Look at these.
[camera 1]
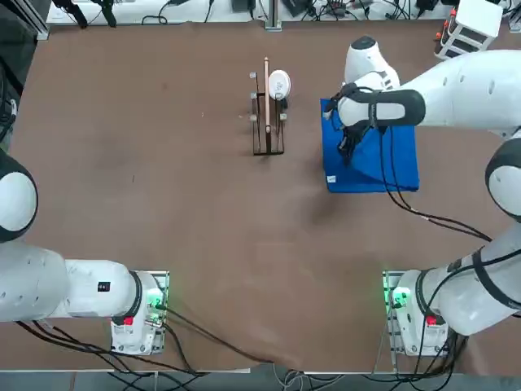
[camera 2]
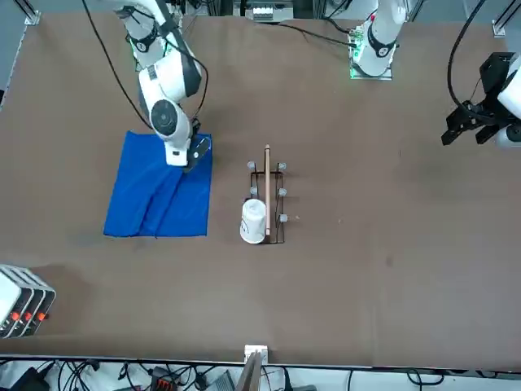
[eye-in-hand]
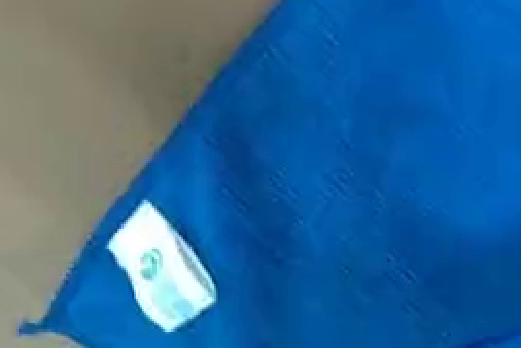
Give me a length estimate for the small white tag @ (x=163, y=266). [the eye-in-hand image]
0.035 m

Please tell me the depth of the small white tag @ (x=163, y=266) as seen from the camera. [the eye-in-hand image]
0.238 m

